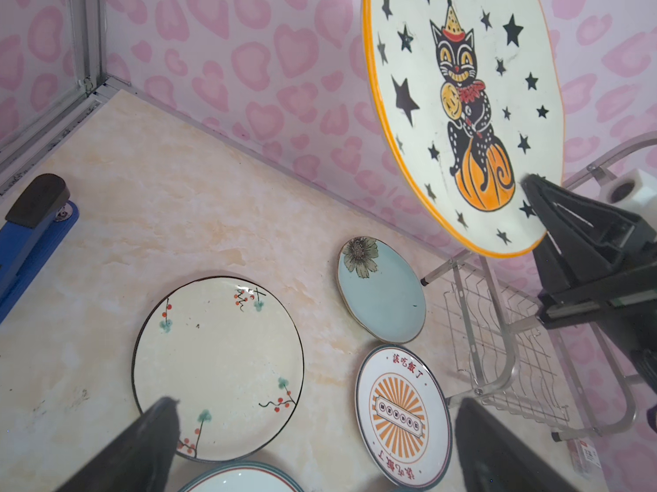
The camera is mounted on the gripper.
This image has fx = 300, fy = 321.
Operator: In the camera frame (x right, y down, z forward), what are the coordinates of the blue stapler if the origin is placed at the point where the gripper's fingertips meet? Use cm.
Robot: -27.8, -7.8, 20.9
